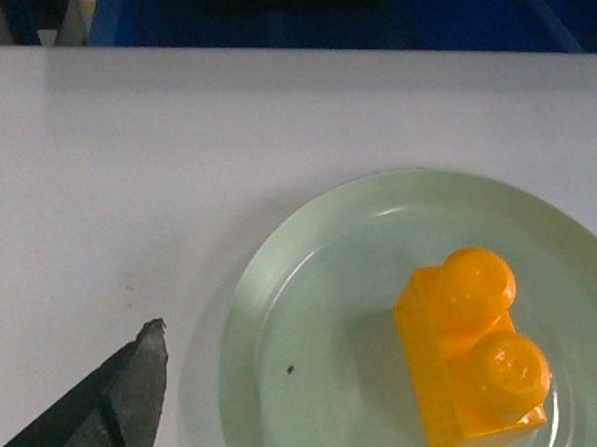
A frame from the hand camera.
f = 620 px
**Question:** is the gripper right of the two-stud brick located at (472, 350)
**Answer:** No

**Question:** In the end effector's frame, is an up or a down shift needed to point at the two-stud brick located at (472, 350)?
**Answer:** Down

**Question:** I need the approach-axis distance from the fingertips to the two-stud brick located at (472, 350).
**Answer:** 7.9 cm

